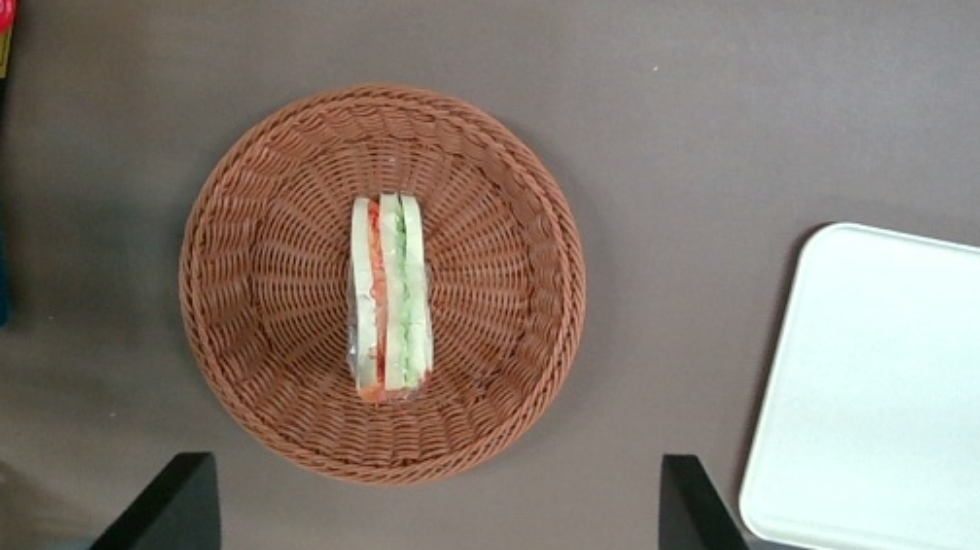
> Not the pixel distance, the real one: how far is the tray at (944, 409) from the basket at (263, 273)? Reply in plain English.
Roughly 54.9 centimeters in a straight line.
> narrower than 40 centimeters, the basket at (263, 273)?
Yep.
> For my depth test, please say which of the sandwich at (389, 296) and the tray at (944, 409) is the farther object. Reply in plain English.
That would be the tray.
